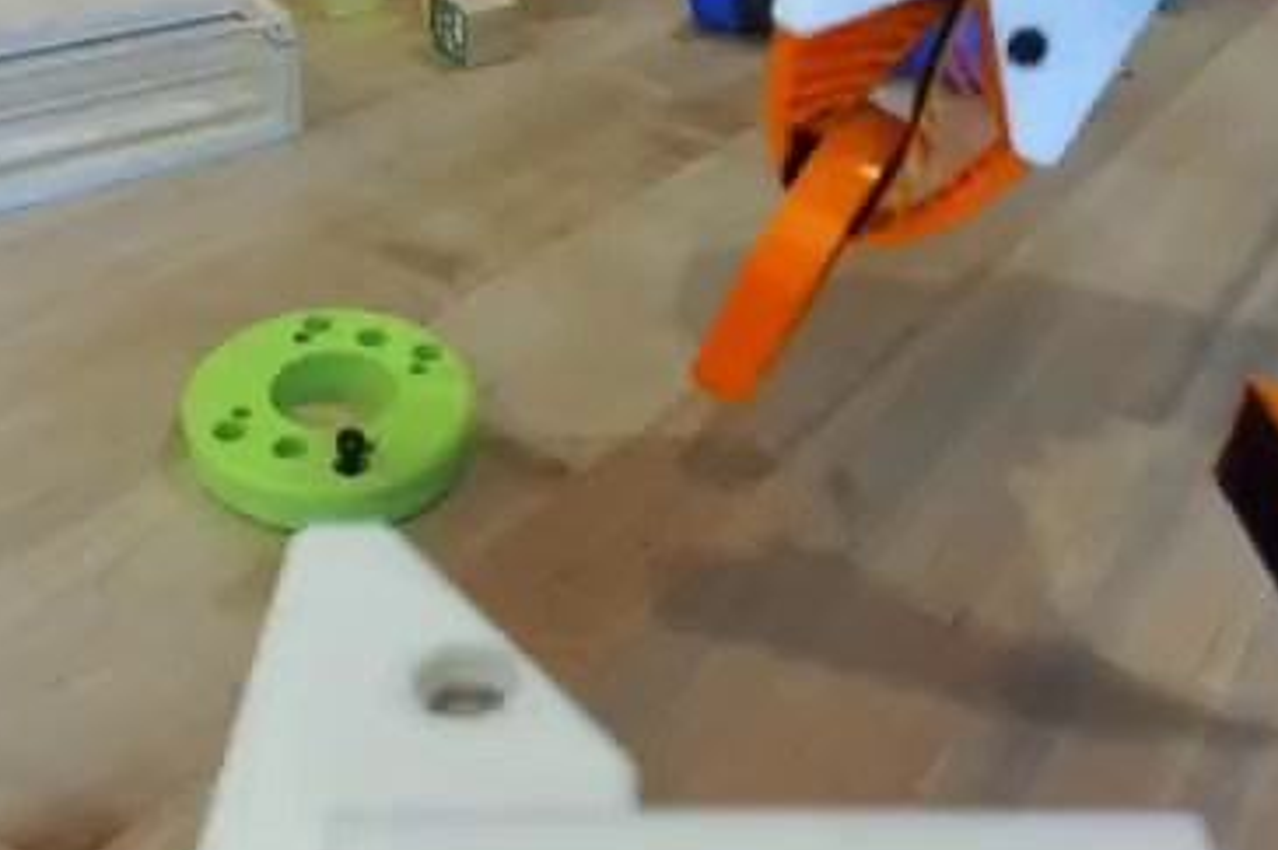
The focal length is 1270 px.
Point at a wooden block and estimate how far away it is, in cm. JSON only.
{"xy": [477, 12], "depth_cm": 59.9}
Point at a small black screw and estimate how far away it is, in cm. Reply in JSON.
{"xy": [1031, 43], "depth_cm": 32.9}
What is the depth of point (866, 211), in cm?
35.7
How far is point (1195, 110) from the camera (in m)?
0.68
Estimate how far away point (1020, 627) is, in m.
0.38
